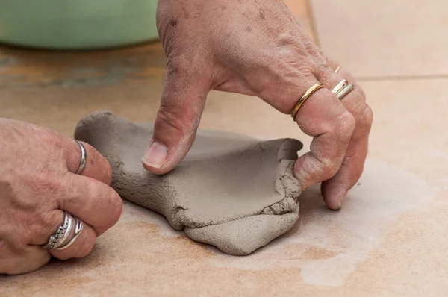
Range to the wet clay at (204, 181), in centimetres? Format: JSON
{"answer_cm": 47.0}
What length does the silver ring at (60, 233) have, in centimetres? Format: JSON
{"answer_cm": 1.8}
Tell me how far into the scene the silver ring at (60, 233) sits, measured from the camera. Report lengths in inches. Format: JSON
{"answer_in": 16.5}
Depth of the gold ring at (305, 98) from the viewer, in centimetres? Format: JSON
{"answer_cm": 44.9}
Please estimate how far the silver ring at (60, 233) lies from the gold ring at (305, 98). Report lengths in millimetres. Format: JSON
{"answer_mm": 133}
